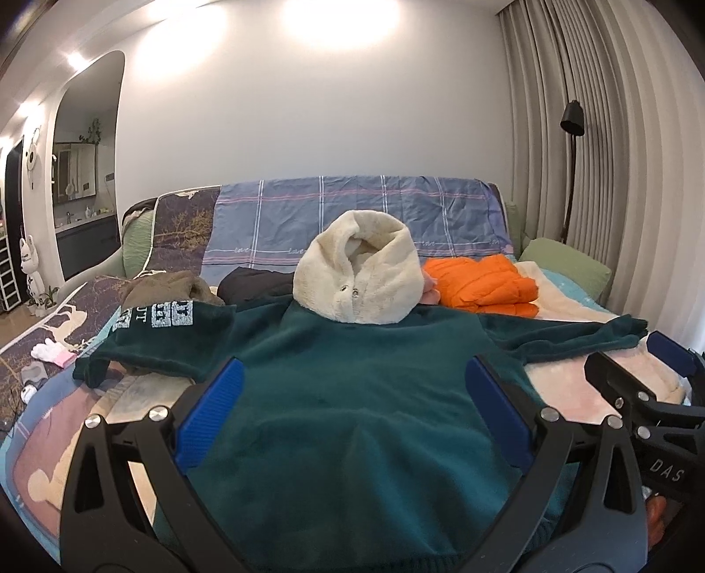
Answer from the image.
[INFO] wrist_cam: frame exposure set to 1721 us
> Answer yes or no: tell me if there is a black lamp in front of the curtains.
Yes, there is a black lamp in front of the curtains.
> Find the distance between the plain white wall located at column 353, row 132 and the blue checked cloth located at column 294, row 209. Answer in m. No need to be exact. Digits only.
0.6
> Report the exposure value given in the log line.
The frame exposure was set to 1721 us.
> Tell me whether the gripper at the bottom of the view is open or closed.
The gripper is open, with its two blue-padded jaws spread apart.
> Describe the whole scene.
A dark green top with a cream fluffy collar or hood is spread out on a bed or sofa bed covered with patterned blankets, with an orange garment and other folded clothes behind it. Behind the bed are a white wall, pale curtains and a black lamp, and a tall mirror or opening is on the left. Black gripper parts with blue pads are in the foreground.
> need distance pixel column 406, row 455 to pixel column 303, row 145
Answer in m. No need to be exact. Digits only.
1.5
